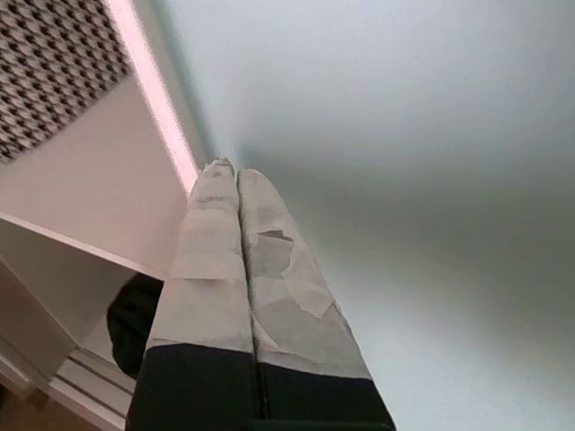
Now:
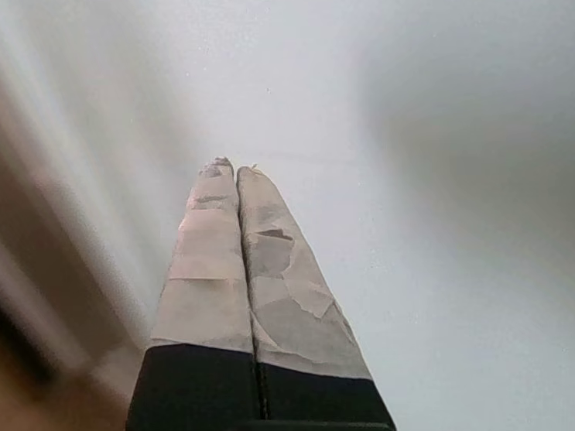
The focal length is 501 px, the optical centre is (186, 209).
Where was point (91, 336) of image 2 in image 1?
[41, 353]
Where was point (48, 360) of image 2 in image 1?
[0, 381]
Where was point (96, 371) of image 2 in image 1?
[50, 389]
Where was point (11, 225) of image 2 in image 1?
out of view
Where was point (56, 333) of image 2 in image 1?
[1, 355]
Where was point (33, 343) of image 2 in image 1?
out of view
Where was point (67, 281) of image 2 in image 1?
[8, 300]
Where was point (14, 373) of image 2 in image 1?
out of view
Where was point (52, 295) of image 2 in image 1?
out of view
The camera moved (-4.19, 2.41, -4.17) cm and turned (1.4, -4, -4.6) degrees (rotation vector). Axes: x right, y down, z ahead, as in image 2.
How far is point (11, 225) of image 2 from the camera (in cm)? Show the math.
Match in image 1: out of view, so can't triangulate
Estimated depth ≈ 82.2 cm
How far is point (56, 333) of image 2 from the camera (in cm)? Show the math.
Match in image 1: (1, 355)
Lens distortion: small
Corrected for the turn = (1, 355) rotated by (-1.4, 4, 4.6) degrees = (27, 351)
Shift in x = 27 − 56 = -29 px
Pixels from centre = 27 − 186 = -159 px
Depth = (focal length × move right − pixels from centre × move ahead) / shift = (501 × (-4.19) − (-159) × (-4.17)) / (-29) = (-2099.19 − 663.03) / (-29) = -2762.22 / (-29) = 95.2 cm
